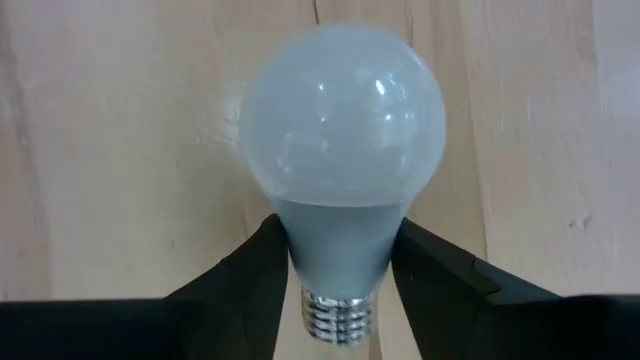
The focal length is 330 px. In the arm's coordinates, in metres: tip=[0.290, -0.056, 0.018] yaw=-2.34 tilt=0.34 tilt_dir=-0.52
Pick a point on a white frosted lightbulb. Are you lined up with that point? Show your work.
White frosted lightbulb: pixel (343, 119)
Going straight down, the gripper lands at: (350, 233)
Gap right in the image: about -0.002 m
Gap up in the image: about 0.035 m
Image right, in the arm's axes = (cos(yaw), sin(yaw)) = (cos(-2.34), sin(-2.34)) = (-0.696, -0.718)
Image up, in the arm's axes = (-sin(yaw), cos(yaw)) = (0.718, -0.696)
Move = gap right * image right + gap up * image up = -0.002 * (-0.696, -0.718) + 0.035 * (0.718, -0.696) = (0.027, -0.023) m
New position = tip + move = (0.290, -0.056) + (0.027, -0.023) = (0.317, -0.079) m
Distance to move = sqrt(0.027^2 + (-0.023)^2) = 0.035 m
Lined up (within 0.02 m)? 0.035 >= 0.02, so no
